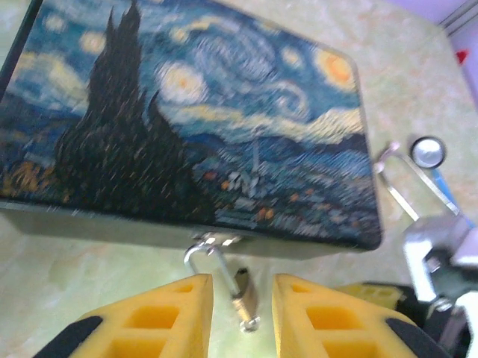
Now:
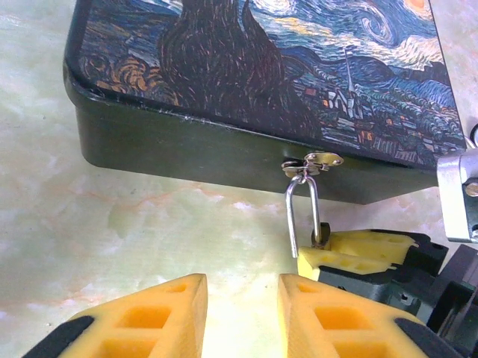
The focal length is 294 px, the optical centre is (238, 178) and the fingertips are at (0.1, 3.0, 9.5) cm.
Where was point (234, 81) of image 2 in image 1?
[129, 173]
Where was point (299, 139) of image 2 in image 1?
[189, 225]
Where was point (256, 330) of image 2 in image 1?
out of view
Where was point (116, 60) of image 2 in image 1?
[11, 165]
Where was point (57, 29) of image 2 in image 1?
out of view
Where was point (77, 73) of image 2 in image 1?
out of view
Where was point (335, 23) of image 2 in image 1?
[247, 106]
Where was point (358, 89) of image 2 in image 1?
[263, 168]
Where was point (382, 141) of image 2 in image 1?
[283, 218]
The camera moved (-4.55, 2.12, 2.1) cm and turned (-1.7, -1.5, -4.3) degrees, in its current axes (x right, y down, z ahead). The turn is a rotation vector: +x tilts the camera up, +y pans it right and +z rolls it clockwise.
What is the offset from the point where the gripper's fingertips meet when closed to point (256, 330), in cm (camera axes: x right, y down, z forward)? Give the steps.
Same point in image 1: out of view, so can't triangulate
Depth: about 19.1 cm
Right of the camera = (x - centre x) * depth / focal length = (256 - 238) * 19.1 / 294 = 1.2 cm
Down from the camera = (y - centre y) * depth / focal length = (330 - 178) * 19.1 / 294 = 9.9 cm
Offset = (right, down, depth) - fingertips = (1.2, 9.9, 19.1) - (0.1, 3.0, 9.5) = (1.1, 6.9, 9.6) cm
Between the fingers? no
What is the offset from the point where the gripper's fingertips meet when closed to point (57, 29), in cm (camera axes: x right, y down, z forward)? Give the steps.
Same point in image 1: out of view, so can't triangulate
Depth: about 19.3 cm
Right of the camera: about -12.1 cm
Down from the camera: about -9.9 cm
Offset = (right, down, depth) - fingertips = (-12.1, -9.9, 19.3) - (0.1, 3.0, 9.5) = (-12.2, -12.9, 9.8) cm
Between the fingers? no
